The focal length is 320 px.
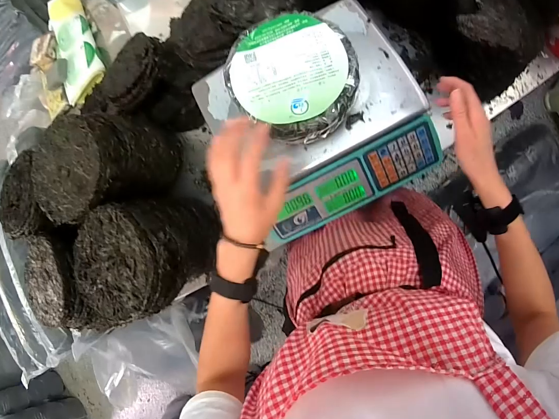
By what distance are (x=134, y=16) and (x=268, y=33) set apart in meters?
0.734

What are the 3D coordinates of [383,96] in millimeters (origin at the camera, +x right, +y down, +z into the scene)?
(157, -167, 431)

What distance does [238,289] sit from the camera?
378 mm

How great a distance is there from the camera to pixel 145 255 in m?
0.432

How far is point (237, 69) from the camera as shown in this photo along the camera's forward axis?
0.390 meters

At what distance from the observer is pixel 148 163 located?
632 mm

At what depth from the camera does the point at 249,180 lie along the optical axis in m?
0.333

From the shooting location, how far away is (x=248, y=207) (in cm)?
34.7

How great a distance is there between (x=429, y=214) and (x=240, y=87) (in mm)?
418

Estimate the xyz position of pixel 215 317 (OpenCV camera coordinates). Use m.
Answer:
(-0.080, 0.138, 0.379)

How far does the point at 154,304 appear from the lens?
1.521 ft

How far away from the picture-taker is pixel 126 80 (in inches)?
24.69

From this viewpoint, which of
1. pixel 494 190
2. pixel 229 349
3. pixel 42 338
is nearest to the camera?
pixel 494 190

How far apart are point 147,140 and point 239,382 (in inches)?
20.56

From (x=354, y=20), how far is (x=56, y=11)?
3.613 feet

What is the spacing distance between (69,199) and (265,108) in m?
0.381

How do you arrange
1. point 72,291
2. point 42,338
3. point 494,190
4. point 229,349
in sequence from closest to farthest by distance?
1. point 494,190
2. point 229,349
3. point 72,291
4. point 42,338

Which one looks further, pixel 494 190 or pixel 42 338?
pixel 42 338

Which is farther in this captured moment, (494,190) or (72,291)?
(72,291)

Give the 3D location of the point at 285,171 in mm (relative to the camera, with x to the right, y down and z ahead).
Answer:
(7, -44, 365)

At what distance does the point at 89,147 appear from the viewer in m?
0.458

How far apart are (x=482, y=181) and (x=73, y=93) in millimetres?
1090
